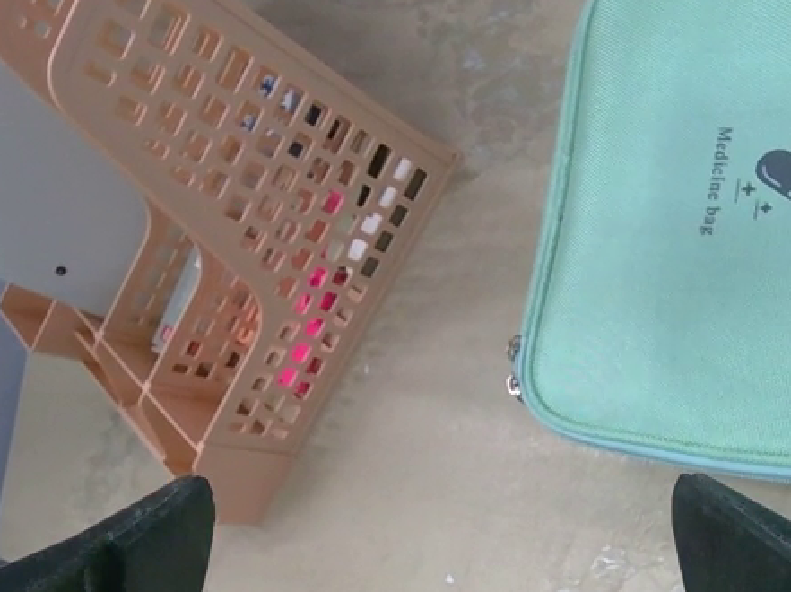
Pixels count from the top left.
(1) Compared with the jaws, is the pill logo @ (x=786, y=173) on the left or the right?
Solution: Right
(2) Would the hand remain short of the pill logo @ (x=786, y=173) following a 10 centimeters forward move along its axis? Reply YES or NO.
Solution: YES
